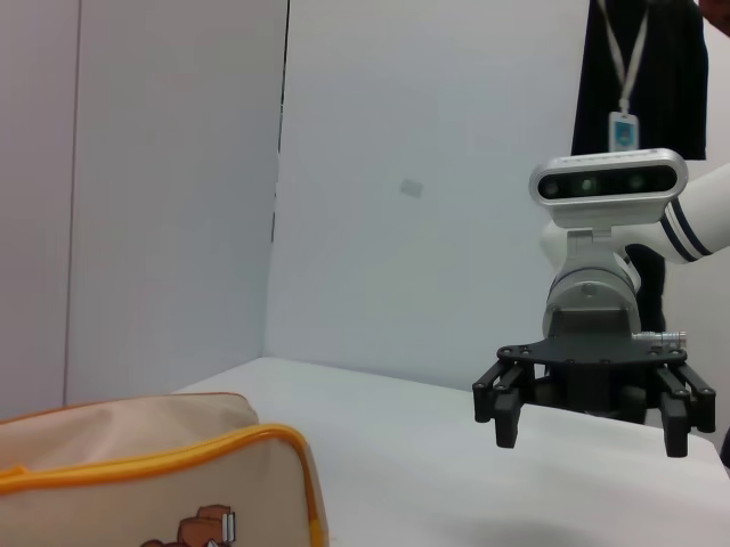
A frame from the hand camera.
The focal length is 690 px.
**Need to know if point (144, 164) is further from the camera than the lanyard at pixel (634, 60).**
Nope

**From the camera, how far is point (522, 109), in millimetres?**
898 millimetres

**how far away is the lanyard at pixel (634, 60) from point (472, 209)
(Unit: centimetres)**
26.6 centimetres

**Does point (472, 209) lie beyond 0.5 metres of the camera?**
Yep

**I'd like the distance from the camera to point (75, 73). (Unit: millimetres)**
623 millimetres

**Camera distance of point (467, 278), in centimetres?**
93.8 centimetres

